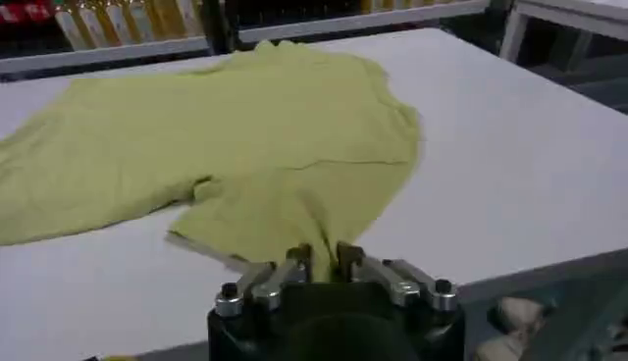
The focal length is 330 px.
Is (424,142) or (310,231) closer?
(310,231)

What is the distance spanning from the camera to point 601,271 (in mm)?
232

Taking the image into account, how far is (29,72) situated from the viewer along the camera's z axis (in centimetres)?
121.6

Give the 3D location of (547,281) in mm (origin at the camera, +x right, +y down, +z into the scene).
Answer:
(161, 66, 226)

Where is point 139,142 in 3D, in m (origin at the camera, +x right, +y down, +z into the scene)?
(-0.212, -0.053, 0.385)

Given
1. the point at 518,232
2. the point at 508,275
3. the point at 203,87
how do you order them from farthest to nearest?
the point at 203,87 > the point at 518,232 > the point at 508,275

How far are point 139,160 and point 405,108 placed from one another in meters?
0.315

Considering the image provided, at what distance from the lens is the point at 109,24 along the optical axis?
102.4 centimetres

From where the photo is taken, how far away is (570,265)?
0.731 feet

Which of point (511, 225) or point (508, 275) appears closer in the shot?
point (508, 275)

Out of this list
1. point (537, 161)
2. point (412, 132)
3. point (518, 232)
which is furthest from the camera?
point (412, 132)

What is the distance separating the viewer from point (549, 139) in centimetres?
34.0

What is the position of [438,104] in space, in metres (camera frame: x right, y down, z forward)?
(0.157, -0.107, 0.423)

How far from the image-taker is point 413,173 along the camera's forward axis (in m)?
0.309

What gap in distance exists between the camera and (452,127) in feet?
1.229

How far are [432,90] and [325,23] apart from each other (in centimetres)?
77.3

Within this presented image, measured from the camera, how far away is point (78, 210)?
11.80 inches

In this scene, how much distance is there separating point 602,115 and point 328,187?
1.109 ft

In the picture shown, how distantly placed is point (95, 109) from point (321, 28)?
0.835 meters

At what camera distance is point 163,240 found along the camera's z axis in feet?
0.856

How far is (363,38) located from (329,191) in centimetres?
50.3

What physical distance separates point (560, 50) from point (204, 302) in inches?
105.18

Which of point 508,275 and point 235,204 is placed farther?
point 235,204
